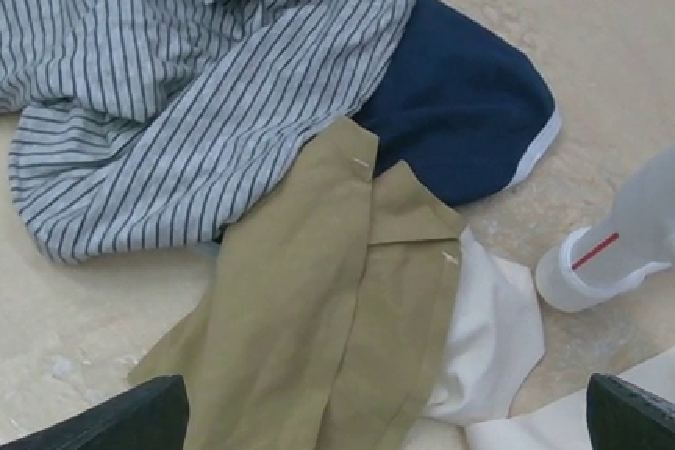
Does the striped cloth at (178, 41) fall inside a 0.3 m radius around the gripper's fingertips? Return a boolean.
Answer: true
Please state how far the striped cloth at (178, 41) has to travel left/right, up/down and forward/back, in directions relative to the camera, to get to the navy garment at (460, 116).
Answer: right: 0.145 m, down: 0.037 m and forward: 0.013 m
